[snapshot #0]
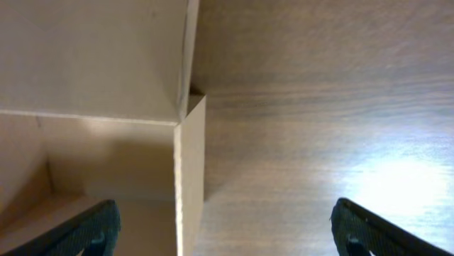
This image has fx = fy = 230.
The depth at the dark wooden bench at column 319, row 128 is 0.234 m.
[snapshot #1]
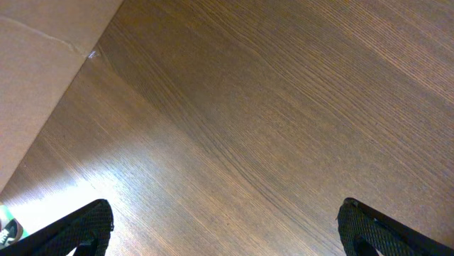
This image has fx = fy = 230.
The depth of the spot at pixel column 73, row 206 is 0.450 m.
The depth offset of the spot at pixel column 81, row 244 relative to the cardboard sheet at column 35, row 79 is -0.315 m.
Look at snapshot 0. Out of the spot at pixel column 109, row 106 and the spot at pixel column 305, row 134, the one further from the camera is the spot at pixel column 305, row 134.
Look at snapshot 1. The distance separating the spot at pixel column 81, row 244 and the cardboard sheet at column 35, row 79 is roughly 0.441 m.
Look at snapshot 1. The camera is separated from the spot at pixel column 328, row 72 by 0.343 m.
